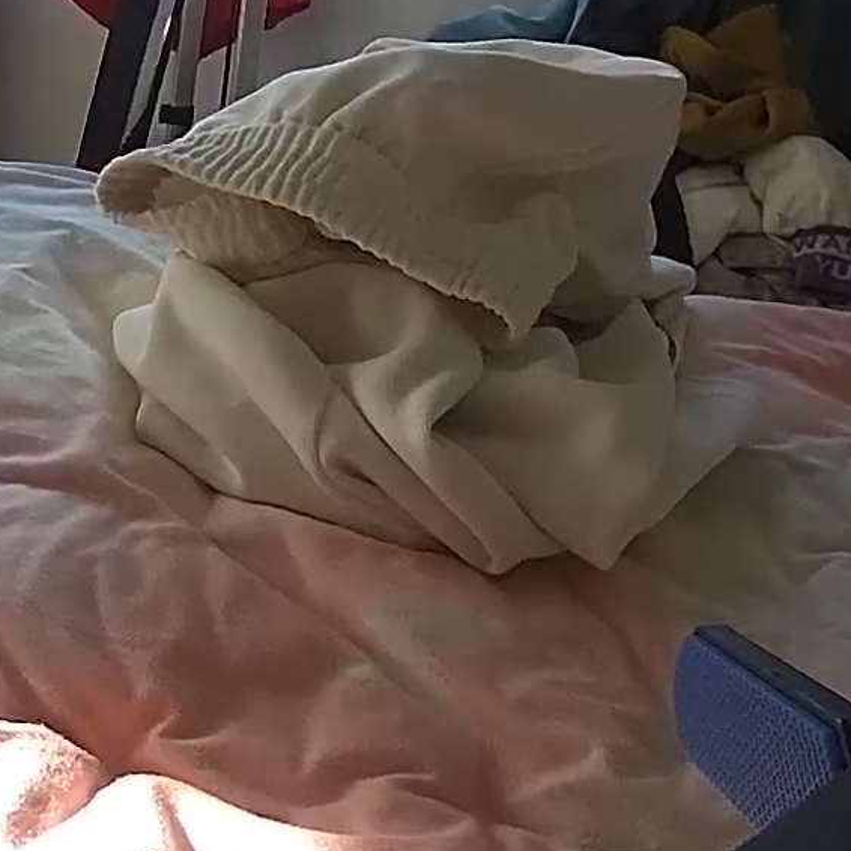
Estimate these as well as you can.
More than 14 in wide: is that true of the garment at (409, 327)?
no
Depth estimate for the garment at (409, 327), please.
18.1 in
